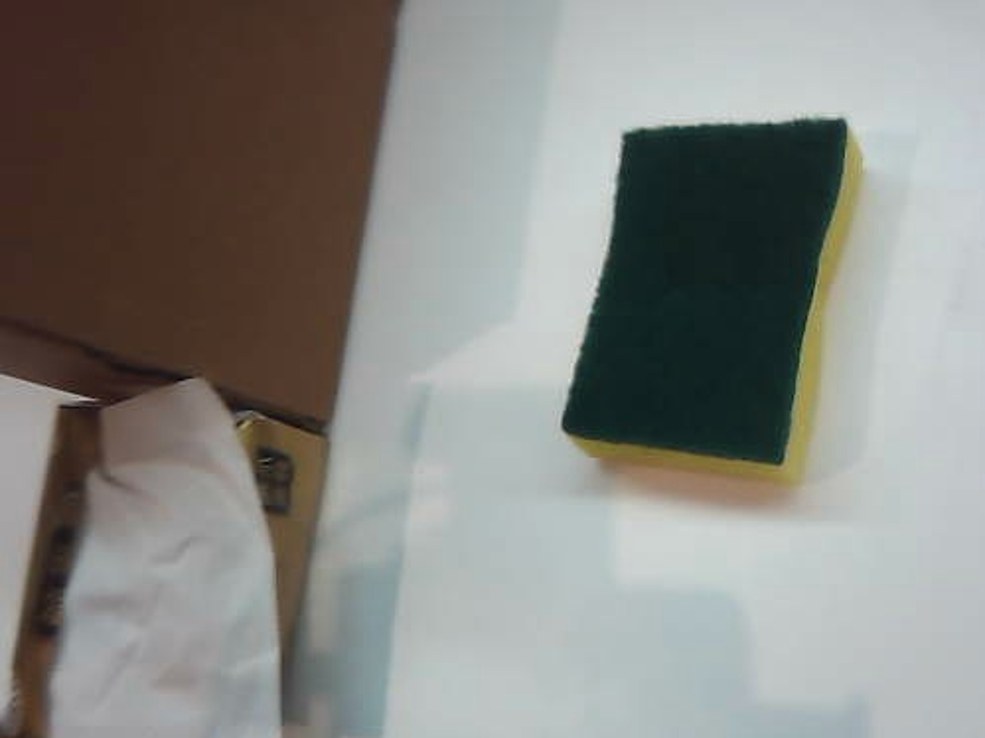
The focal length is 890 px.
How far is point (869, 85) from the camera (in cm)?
28.8
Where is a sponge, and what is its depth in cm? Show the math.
Location: (715, 296)
Edge pixels: (679, 465), (745, 122)
Apparent size = sqrt((745 - 679)^2 + (465 - 122)^2) = 349 px
Real size: about 10.5 cm
Depth = focal length * real size / apparent size = 890 * 10.5 / 349 = 26.8 cm
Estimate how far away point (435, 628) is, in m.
0.32
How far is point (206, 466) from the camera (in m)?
0.30
